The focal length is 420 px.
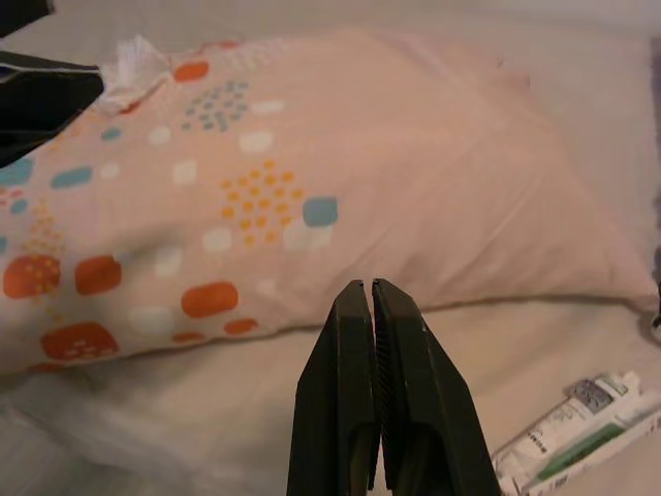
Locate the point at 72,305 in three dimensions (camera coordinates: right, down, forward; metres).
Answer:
(-0.171, 0.041, 0.276)

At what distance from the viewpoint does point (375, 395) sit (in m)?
0.070

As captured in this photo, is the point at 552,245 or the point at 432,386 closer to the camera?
the point at 432,386

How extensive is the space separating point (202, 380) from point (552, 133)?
0.335 m

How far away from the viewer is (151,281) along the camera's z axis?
0.913ft

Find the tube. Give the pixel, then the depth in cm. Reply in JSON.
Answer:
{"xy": [578, 429], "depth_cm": 28.5}

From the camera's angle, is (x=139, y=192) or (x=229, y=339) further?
(x=229, y=339)

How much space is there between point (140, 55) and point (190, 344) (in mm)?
239

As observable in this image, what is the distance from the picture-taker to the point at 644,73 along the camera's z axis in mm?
607

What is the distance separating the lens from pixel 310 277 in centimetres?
29.3

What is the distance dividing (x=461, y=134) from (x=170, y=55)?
0.865ft

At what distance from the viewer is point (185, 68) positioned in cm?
35.8

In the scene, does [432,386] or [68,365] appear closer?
[432,386]

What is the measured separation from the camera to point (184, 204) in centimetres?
28.6

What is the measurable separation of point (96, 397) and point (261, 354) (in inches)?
5.01

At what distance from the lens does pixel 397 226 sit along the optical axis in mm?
294

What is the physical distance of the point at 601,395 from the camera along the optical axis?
301mm

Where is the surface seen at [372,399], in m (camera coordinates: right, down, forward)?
(0.007, 0.026, 0.069)
